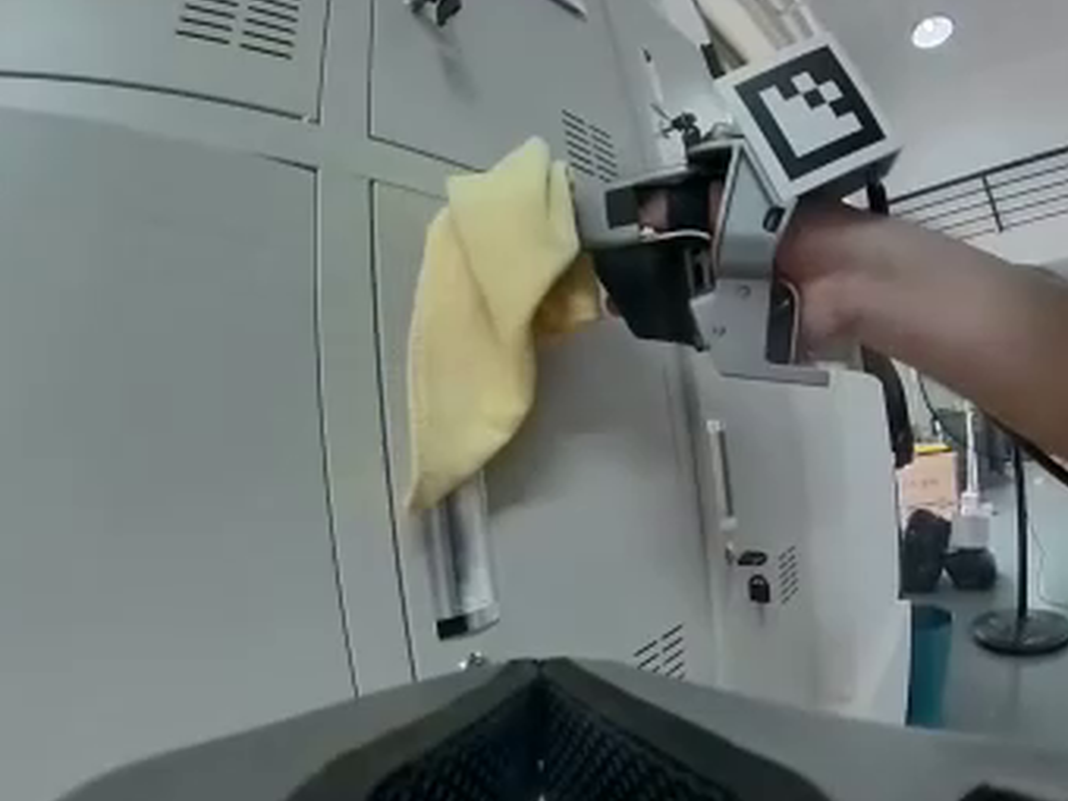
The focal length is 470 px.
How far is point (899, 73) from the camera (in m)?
4.03
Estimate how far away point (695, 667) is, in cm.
38.7
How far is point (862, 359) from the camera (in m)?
1.88
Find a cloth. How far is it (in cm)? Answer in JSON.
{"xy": [482, 306], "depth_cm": 24.0}
